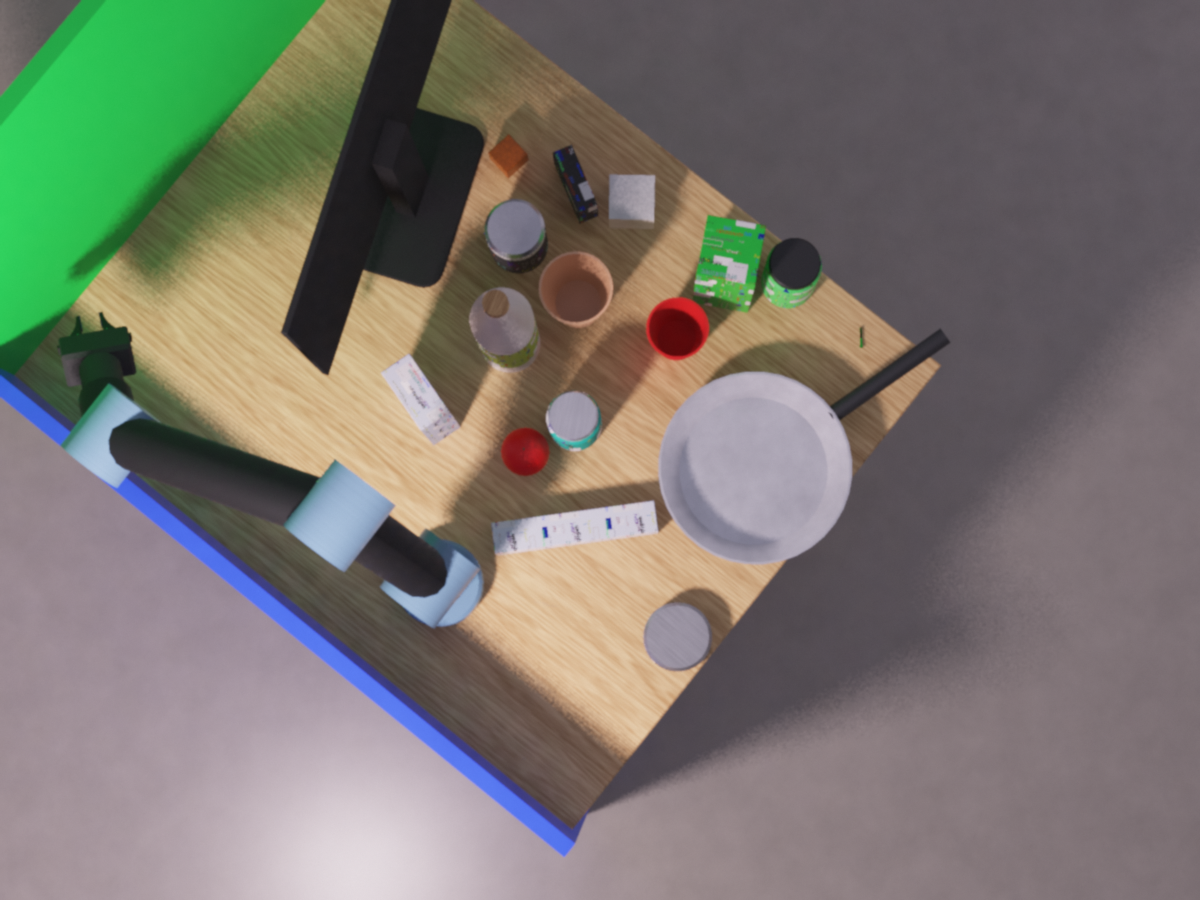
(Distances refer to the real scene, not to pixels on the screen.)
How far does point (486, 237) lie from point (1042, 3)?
125.6 cm

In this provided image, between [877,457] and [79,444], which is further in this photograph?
[877,457]

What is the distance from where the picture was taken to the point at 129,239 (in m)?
2.870

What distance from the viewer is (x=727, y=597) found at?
9.216ft

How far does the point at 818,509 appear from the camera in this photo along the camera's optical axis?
2812 mm

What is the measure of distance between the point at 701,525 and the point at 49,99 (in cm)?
95.7

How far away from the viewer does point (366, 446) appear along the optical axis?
2837 millimetres

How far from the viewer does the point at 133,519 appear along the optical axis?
11.516 feet

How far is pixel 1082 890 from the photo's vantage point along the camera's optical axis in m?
3.425

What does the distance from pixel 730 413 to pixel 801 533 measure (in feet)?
0.576

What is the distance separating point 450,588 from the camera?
2.637 m

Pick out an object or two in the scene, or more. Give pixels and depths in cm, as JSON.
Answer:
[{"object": "monitor", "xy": [386, 186], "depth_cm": 270.4}, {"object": "box", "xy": [420, 399], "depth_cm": 267.2}]

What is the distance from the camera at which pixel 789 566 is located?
348.4 centimetres

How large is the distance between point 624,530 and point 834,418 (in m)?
0.295

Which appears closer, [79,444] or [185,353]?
[79,444]

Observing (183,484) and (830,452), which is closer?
(183,484)

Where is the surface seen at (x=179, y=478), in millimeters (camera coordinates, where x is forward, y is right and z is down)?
(2473, -463, 31)

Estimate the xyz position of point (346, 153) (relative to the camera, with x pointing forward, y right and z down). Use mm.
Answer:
(2444, -276, -322)
